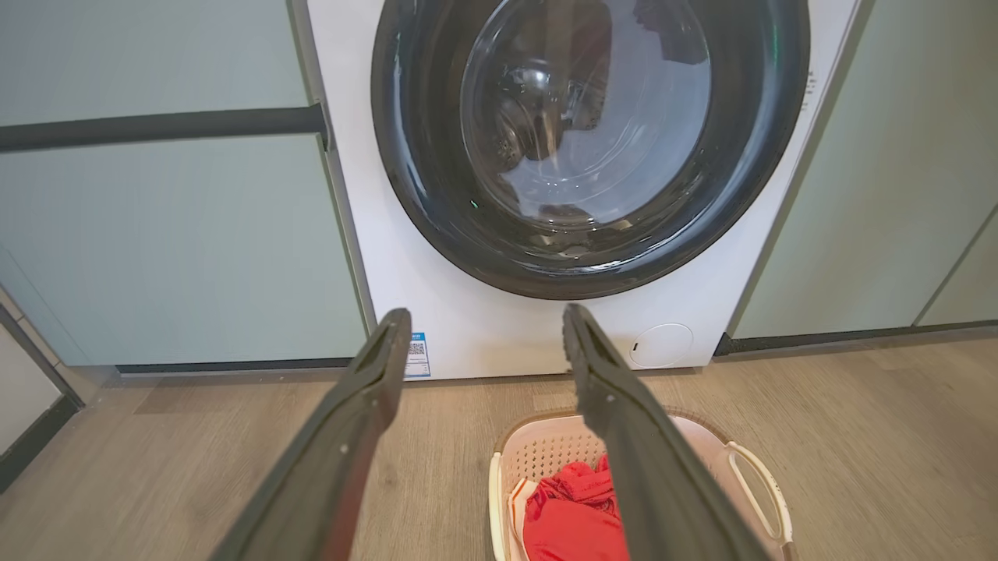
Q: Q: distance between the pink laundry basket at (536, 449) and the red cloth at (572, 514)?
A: 86 mm
